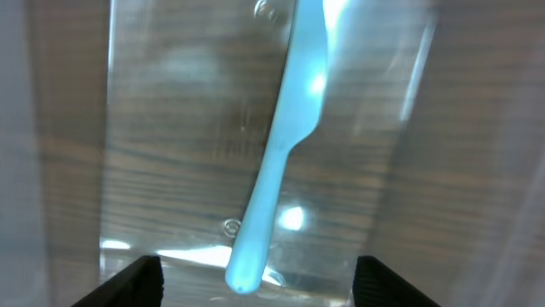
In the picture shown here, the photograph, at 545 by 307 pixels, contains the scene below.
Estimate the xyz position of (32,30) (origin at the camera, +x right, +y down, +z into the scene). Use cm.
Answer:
(-12.8, -6.6, 16.5)

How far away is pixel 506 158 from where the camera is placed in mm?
181

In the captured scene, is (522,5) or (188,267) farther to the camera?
(188,267)

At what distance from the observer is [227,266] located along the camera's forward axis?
19.8cm

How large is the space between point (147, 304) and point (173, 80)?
0.119 m

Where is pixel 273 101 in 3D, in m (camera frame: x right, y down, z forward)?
(0.000, -0.027, 0.174)

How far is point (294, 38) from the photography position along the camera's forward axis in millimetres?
160

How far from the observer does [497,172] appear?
0.183 metres

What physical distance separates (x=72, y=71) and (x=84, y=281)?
0.134 m

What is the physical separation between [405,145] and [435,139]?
0.050ft

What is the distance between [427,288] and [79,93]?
0.233 m

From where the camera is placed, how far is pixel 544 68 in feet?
0.555

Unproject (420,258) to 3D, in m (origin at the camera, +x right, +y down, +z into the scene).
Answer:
(0.087, 0.062, 0.197)

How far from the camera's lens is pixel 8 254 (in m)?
0.200

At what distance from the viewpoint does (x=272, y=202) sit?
184mm

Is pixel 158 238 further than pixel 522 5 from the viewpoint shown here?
Yes

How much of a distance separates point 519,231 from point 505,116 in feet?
0.223

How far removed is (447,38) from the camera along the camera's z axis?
0.543 ft

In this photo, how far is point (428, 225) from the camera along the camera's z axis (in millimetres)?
192

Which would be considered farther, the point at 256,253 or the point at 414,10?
the point at 256,253

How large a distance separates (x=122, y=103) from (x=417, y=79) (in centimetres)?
15.6
